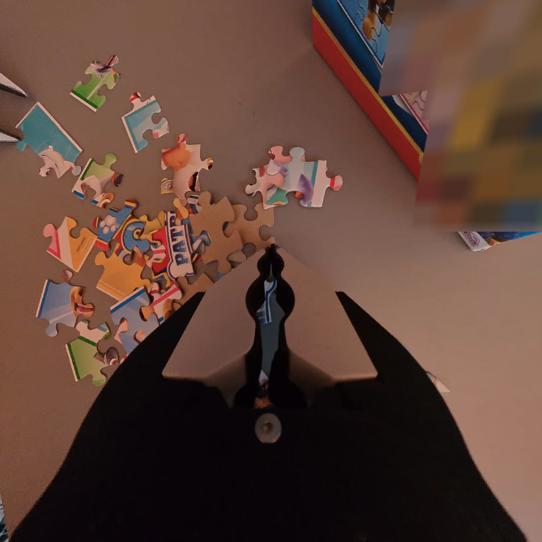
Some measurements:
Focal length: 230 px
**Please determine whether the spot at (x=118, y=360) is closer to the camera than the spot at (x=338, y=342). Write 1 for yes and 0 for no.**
0

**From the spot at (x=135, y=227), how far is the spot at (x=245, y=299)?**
13.7 centimetres

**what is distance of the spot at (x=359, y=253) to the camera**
14.6 centimetres

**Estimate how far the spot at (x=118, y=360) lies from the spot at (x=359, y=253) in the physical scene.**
18.9 centimetres

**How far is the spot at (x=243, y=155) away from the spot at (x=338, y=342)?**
15.0 centimetres

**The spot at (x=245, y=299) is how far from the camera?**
9.1 centimetres

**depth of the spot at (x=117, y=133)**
19.1 centimetres

